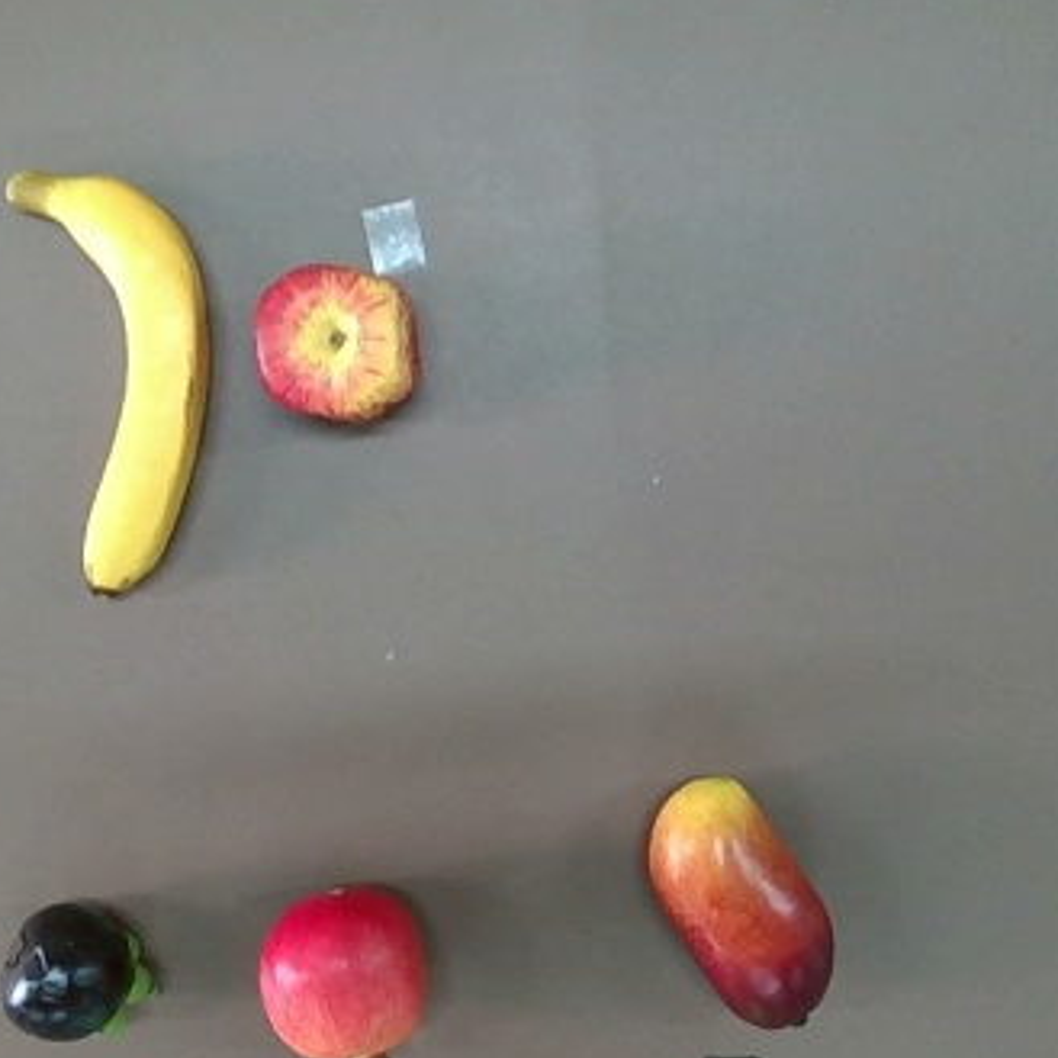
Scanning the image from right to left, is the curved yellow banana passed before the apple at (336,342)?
no
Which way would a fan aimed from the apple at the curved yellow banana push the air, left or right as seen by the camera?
left
